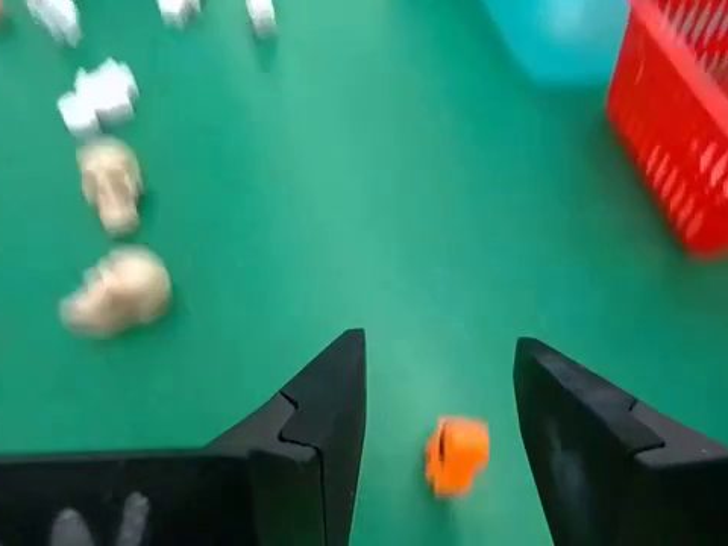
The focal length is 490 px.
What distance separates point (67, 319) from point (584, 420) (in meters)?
0.169

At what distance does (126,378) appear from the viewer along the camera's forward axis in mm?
165

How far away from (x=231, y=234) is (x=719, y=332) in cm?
19.2

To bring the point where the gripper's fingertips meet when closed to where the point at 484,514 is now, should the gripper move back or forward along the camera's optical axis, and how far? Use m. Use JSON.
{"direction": "forward", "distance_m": 0.040}

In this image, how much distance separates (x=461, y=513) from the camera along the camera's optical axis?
0.148 meters

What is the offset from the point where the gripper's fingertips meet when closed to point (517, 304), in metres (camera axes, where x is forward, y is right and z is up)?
(0.075, 0.041, 0.007)

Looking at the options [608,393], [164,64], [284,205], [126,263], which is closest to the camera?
[608,393]

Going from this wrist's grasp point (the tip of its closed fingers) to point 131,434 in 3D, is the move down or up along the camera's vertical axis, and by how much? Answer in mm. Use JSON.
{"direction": "down", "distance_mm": 31}

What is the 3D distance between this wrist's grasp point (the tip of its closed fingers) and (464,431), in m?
0.033

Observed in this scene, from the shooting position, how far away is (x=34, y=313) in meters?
0.175

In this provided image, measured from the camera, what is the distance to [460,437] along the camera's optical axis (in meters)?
0.129

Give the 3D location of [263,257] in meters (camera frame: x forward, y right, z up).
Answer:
(0.188, -0.038, 0.006)

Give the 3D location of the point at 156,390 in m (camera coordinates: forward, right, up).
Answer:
(0.163, -0.067, -0.038)

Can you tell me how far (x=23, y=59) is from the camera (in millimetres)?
234

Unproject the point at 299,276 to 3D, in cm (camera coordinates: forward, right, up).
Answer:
(18.5, -2.3, -0.1)

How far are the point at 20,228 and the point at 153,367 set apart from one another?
0.260 ft

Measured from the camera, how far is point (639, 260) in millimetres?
195

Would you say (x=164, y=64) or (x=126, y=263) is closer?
(x=126, y=263)

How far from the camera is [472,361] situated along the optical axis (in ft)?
0.562

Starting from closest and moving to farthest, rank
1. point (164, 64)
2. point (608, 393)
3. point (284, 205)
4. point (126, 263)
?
1. point (608, 393)
2. point (126, 263)
3. point (284, 205)
4. point (164, 64)

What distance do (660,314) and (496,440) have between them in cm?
8.5

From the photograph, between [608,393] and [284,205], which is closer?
[608,393]

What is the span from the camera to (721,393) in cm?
16.9

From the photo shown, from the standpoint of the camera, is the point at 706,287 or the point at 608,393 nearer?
the point at 608,393

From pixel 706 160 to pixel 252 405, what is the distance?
0.598 feet

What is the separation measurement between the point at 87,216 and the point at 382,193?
11.4 cm

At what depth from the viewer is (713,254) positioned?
0.189m
